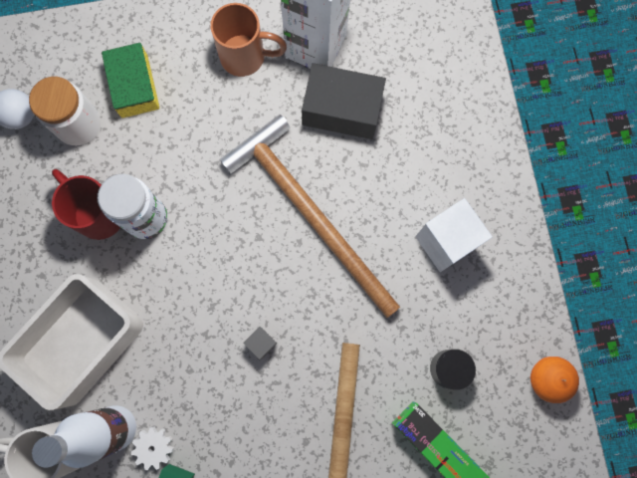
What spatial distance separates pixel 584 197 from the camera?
5.384 feet

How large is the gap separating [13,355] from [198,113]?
42.3cm

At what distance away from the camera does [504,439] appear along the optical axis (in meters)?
0.90

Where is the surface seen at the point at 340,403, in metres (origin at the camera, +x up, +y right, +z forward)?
(-0.221, 0.030, 0.880)

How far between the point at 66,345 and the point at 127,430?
0.510ft

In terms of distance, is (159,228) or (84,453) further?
(159,228)

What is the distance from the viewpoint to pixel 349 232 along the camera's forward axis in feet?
3.10

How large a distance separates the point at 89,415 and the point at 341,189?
453 mm

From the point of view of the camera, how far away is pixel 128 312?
88.4cm

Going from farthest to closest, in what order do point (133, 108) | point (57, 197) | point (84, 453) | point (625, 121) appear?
point (625, 121) > point (133, 108) > point (57, 197) > point (84, 453)

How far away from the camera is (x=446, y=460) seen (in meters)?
0.85

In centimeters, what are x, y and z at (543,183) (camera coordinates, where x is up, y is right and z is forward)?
(13.9, 56.6, 164.6)

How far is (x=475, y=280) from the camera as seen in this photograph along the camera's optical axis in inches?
36.83

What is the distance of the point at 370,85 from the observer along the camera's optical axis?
3.027 feet

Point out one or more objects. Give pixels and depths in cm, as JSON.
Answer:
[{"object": "sponge", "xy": [130, 80], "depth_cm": 94.1}, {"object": "bin", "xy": [70, 343], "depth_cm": 91.1}]

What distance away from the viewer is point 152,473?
2.901 ft

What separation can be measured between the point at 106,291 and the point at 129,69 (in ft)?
1.05

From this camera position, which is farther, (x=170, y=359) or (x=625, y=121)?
(x=625, y=121)
